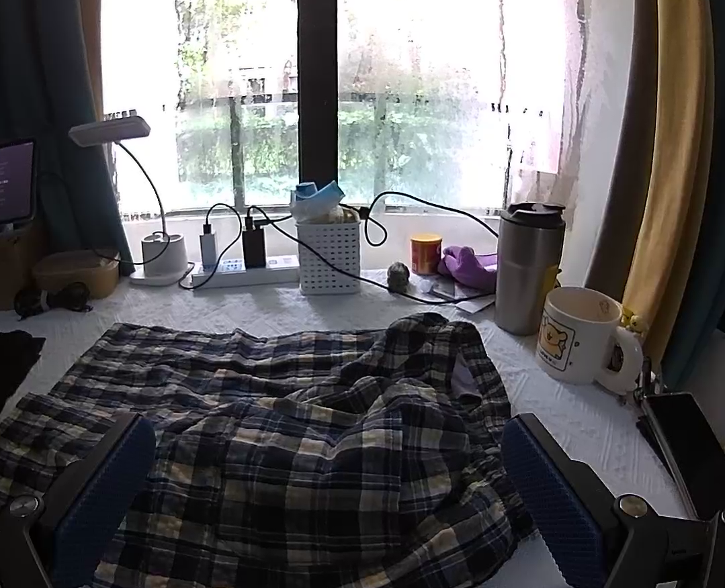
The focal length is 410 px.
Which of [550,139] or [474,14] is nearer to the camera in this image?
[474,14]

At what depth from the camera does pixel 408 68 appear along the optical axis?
2.134ft

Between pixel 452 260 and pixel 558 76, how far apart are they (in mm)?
439

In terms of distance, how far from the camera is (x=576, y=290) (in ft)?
1.53

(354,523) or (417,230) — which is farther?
(417,230)

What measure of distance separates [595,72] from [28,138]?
1.11 metres

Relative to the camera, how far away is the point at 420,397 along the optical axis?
1.012ft

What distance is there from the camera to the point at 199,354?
1.509 ft

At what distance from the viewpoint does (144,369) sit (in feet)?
1.40

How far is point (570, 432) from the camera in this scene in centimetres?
34.9

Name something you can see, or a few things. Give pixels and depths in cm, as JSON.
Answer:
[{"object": "cartoon mug", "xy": [582, 333], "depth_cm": 39.7}, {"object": "pants", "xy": [279, 464], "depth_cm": 25.4}]

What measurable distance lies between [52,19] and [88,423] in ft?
2.08

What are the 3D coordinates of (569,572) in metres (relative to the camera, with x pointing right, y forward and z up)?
(0.046, 0.066, -0.058)

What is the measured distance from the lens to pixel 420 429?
290 millimetres

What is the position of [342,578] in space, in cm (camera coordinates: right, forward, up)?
(-0.9, 21.0, -17.3)

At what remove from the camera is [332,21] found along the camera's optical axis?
593mm

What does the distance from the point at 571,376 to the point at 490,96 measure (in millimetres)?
522

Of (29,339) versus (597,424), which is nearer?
(597,424)
